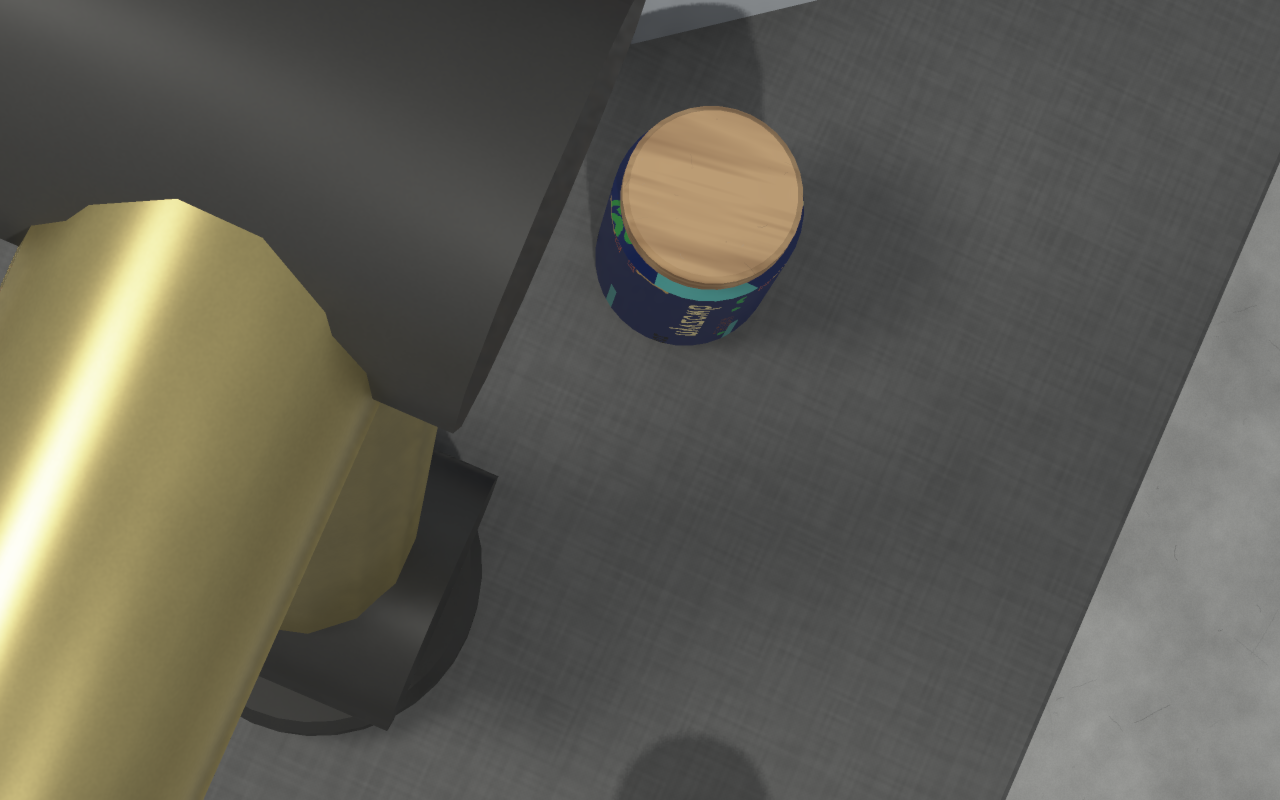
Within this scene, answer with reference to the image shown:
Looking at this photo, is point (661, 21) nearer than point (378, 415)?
No

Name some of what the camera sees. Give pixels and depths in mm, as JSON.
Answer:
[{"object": "jar", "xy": [698, 225], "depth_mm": 928}]

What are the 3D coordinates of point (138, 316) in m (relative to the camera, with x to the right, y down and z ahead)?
(-0.082, -0.014, 0.457)

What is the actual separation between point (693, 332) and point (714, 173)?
9.1 cm

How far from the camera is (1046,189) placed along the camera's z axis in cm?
106.0

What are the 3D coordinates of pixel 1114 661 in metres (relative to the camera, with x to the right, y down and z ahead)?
(0.321, 0.177, 1.893)

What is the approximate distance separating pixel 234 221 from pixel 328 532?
262 mm

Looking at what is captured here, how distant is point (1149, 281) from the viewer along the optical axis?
1.057 m

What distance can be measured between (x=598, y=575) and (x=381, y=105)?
0.586 metres

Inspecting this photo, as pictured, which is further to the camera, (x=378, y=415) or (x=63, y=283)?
(x=378, y=415)

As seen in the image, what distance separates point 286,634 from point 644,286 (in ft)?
0.597

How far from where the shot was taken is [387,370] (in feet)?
1.552

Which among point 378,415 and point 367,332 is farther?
point 378,415

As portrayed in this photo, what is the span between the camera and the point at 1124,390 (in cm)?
105.0

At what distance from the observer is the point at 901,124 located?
1.059 m

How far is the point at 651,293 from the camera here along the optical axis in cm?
96.0

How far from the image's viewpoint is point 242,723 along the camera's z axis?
100.8 centimetres

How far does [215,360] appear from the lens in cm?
45.8
